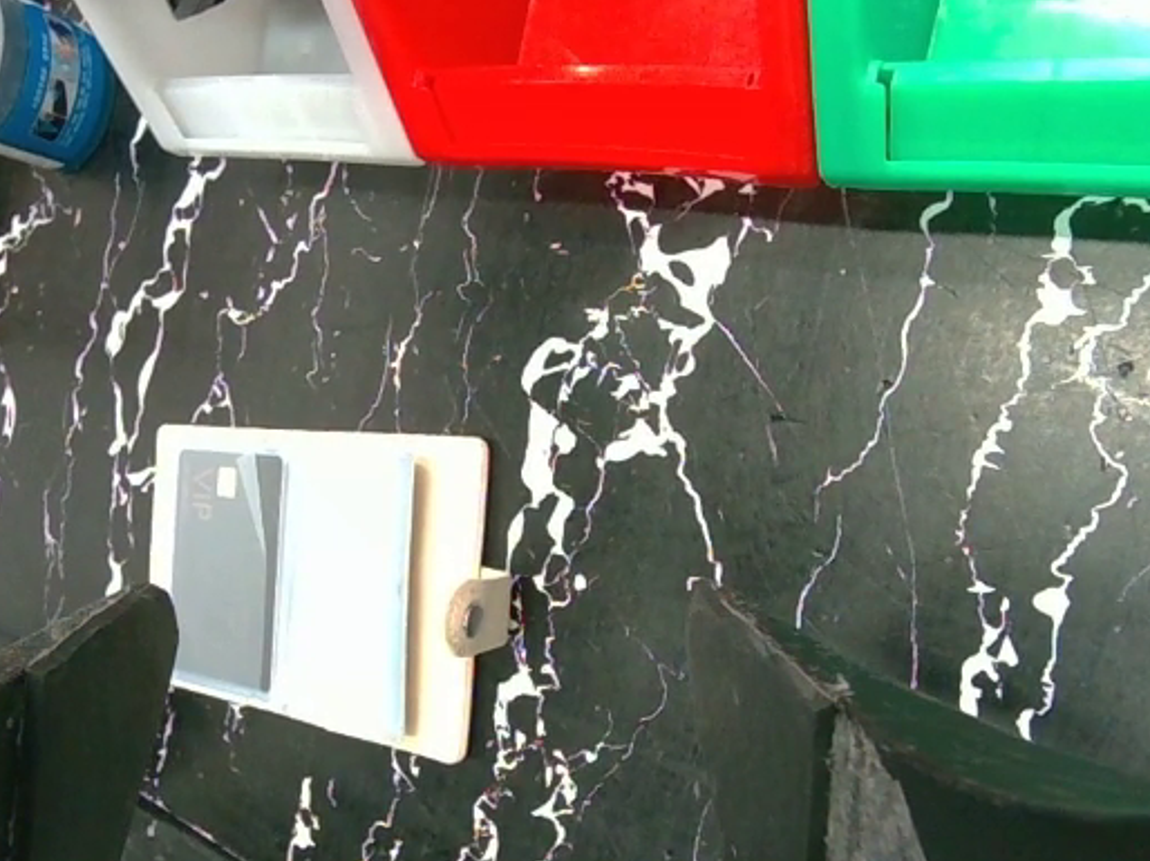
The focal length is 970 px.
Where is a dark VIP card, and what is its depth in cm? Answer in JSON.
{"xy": [224, 578], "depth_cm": 36.2}
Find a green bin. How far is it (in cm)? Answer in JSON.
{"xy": [1122, 70], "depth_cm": 17.9}
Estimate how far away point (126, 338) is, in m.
0.415
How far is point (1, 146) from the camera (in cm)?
41.1
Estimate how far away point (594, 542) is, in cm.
28.9
